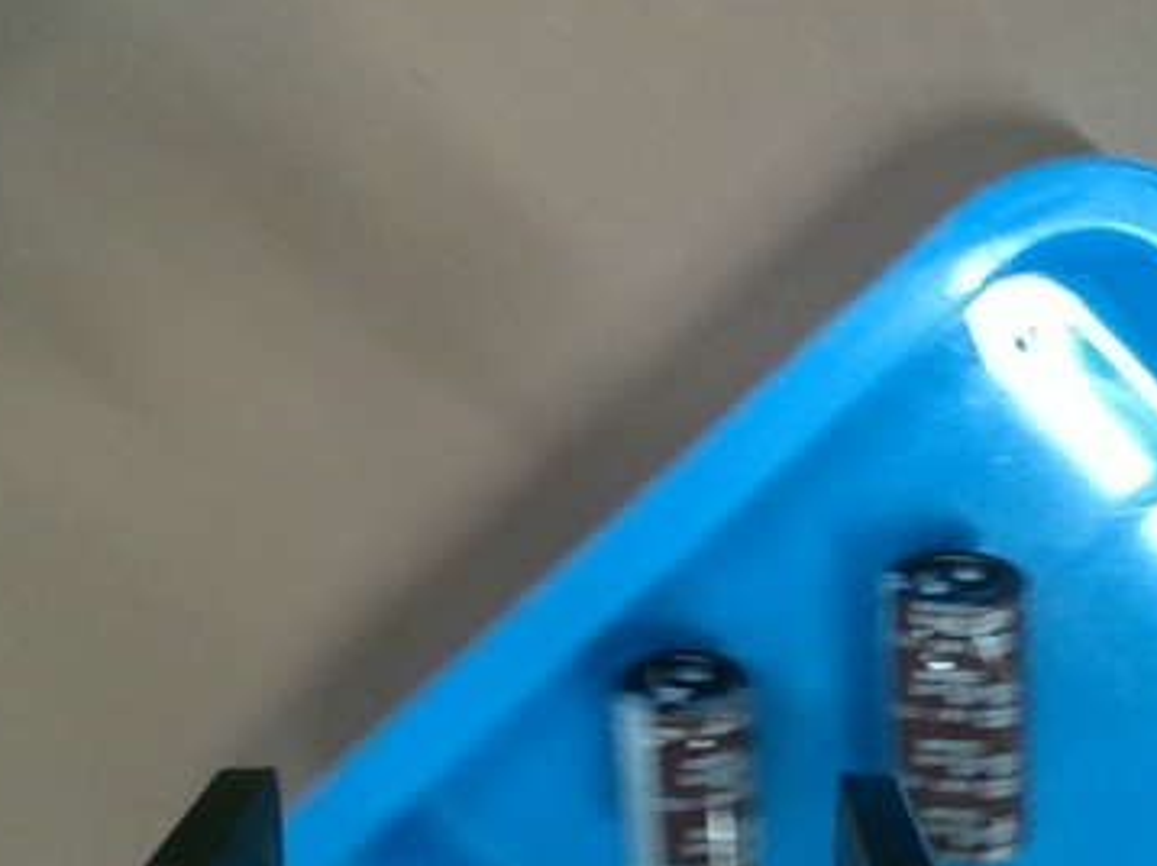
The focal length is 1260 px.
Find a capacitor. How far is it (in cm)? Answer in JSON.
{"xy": [683, 702], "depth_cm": 25.9}
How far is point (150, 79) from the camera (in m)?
0.254
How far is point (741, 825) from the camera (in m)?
0.265
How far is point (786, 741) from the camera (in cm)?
28.8
